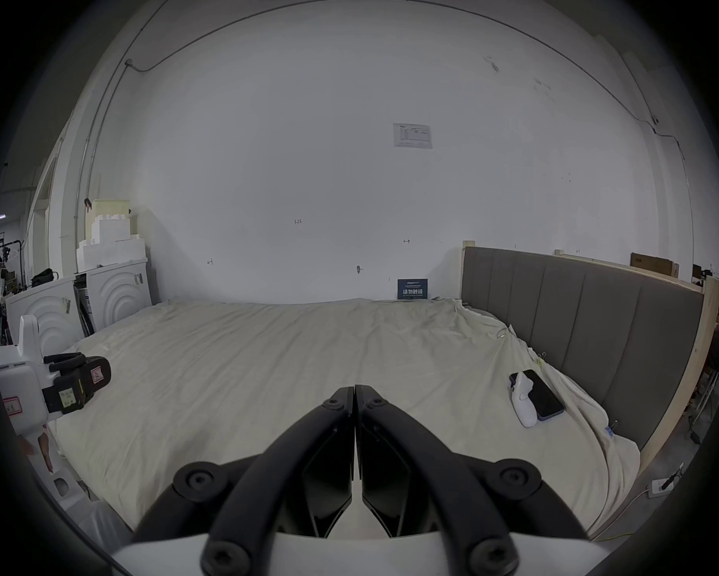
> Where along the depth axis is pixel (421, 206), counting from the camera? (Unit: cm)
Approx. 115.4 cm
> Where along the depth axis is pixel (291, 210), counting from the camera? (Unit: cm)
Approx. 117.2 cm
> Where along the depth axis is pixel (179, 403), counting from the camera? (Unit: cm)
Approx. 35.5 cm
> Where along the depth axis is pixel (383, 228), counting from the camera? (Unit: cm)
Approx. 118.5 cm
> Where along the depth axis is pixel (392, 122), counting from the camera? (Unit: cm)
Approx. 104.7 cm
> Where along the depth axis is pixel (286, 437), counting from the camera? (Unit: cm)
Approx. 6.0 cm
